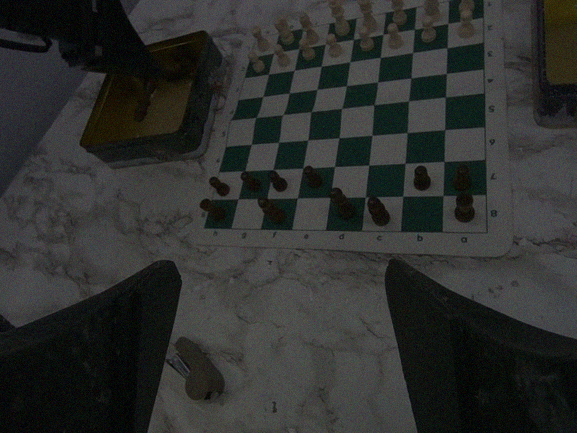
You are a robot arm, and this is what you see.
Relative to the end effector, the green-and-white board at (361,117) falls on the right.
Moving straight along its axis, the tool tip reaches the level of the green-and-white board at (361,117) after 11 inches.
